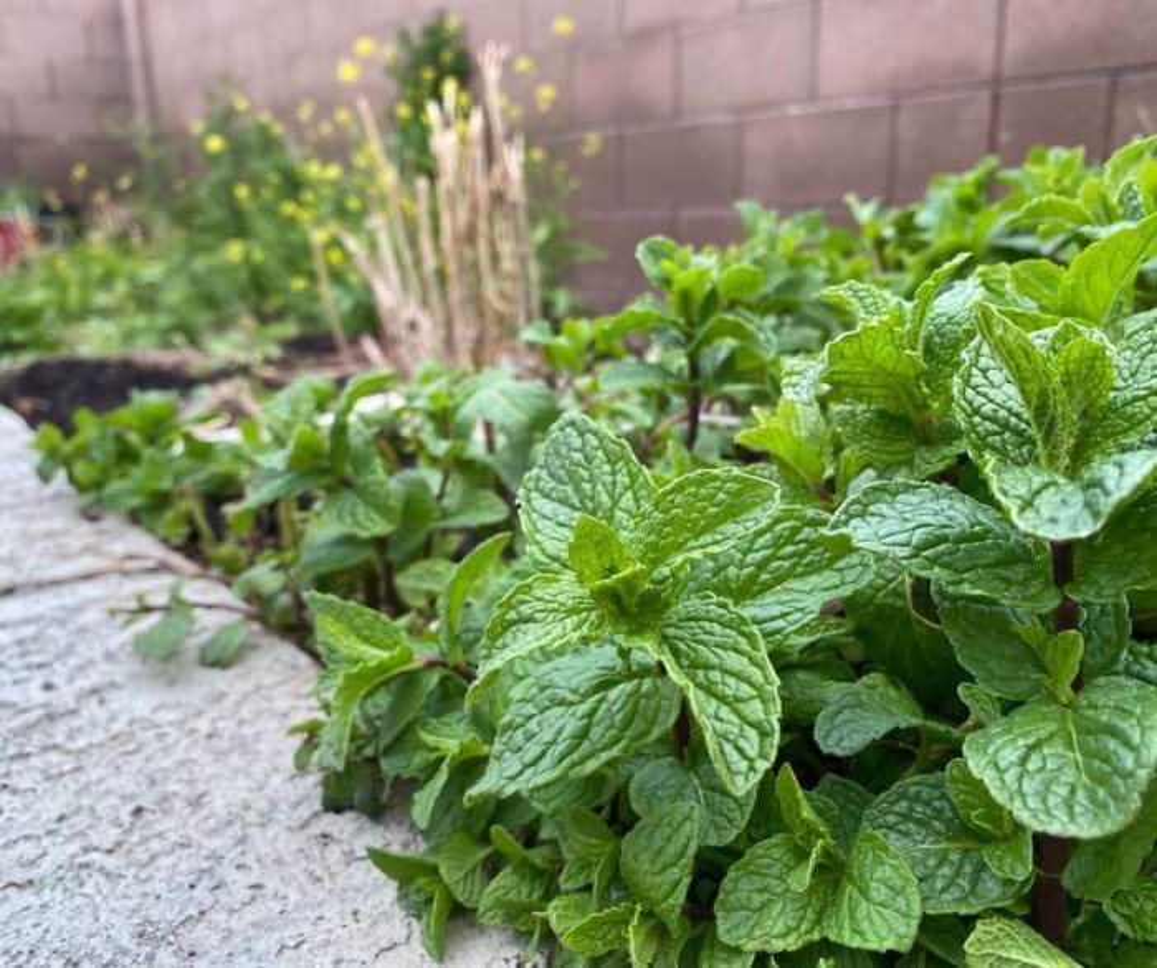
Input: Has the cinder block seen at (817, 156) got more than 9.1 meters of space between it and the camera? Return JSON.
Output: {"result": false}
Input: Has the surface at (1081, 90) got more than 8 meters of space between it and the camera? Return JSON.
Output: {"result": false}
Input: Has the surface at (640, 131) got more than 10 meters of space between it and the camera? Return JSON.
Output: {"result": false}
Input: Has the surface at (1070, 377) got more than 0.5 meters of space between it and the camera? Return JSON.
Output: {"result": true}
